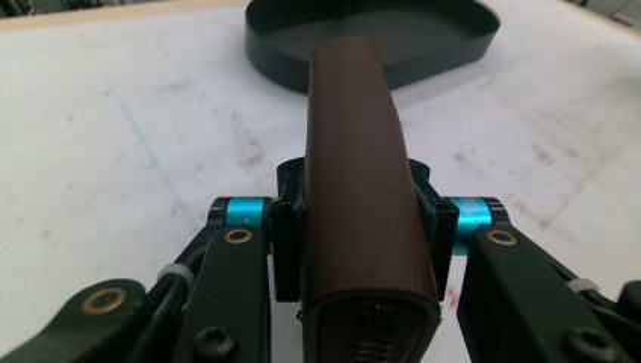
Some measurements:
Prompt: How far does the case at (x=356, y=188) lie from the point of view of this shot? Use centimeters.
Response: 8.4 centimeters.

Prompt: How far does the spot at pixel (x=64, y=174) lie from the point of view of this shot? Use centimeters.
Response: 18.6 centimeters.

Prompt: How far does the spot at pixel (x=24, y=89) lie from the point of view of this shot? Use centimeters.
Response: 22.8 centimeters.

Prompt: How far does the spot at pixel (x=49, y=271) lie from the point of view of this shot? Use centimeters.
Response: 15.0 centimeters.

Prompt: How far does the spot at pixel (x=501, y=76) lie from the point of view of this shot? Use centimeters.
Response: 33.9 centimeters.

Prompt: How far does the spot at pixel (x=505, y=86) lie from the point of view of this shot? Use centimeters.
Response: 32.4 centimeters.

